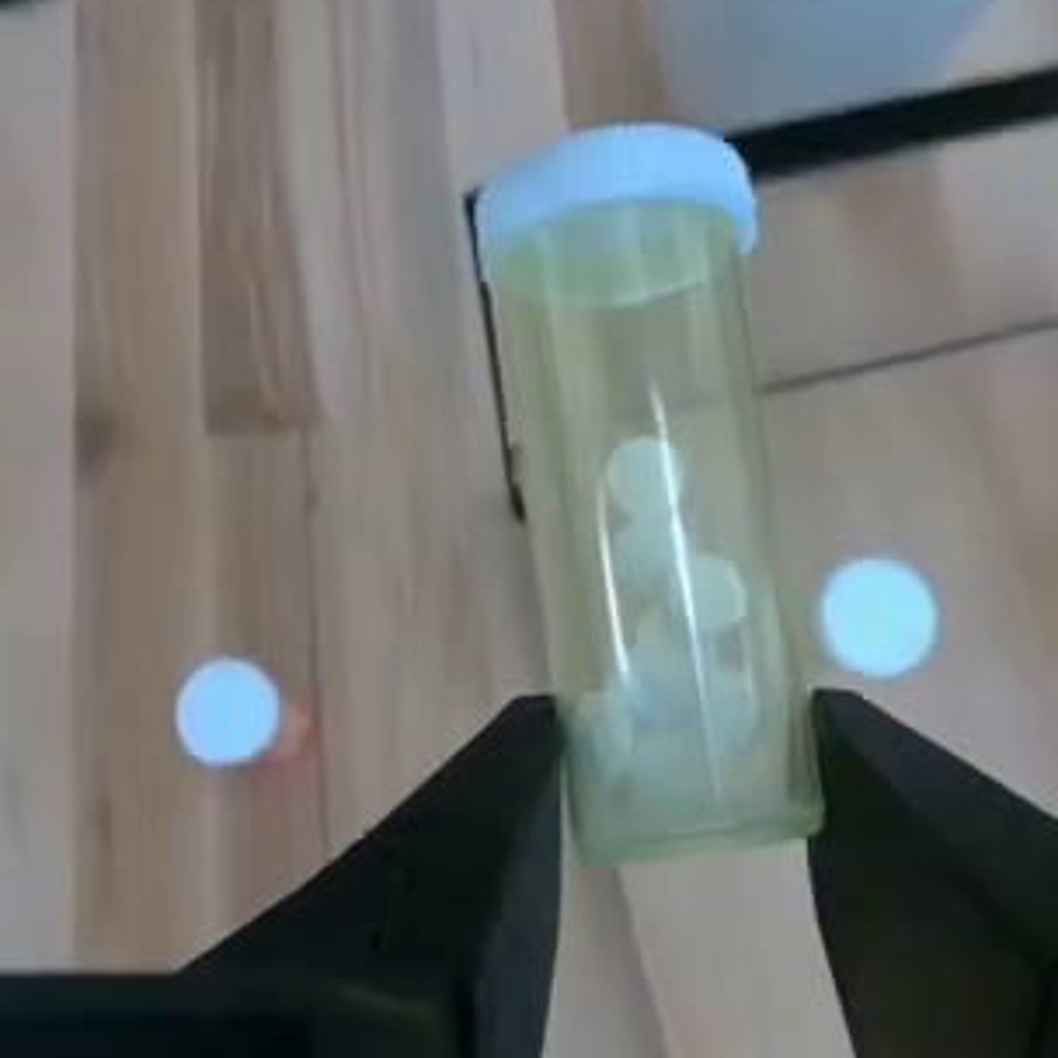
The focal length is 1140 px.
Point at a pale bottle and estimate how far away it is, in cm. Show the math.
Pixel: (656, 516)
Endpoints: (607, 131), (684, 854)
Apparent size = √((684 − 607)² + (854 − 131)²) = 727 px
Real size ≈ 6.4 cm
Distance = focal length × real size ÷ apparent size = 1140 × 6.4 ÷ 727 = 10.0 cm
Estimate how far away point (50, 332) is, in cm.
38.4
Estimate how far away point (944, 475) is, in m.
0.330
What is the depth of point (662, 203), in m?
0.102
